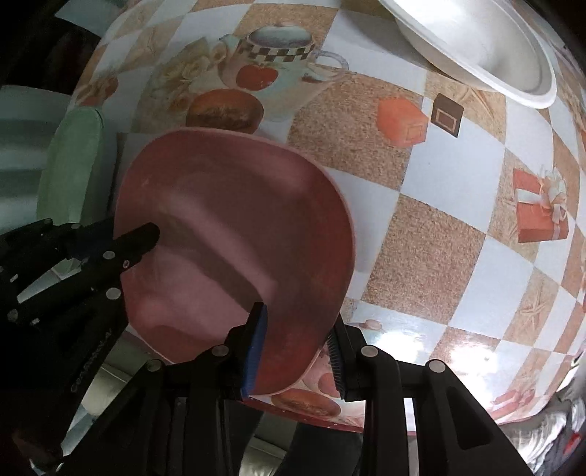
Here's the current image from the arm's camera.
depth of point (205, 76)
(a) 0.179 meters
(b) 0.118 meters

(b)

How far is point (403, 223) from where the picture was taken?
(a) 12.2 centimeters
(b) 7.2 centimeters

(a)

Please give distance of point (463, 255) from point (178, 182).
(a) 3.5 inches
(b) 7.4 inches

(b)

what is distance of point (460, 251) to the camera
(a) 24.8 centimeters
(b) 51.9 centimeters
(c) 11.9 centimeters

(c)

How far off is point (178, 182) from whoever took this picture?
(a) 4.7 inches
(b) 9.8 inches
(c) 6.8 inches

(a)

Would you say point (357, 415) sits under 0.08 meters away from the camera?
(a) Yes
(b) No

(b)

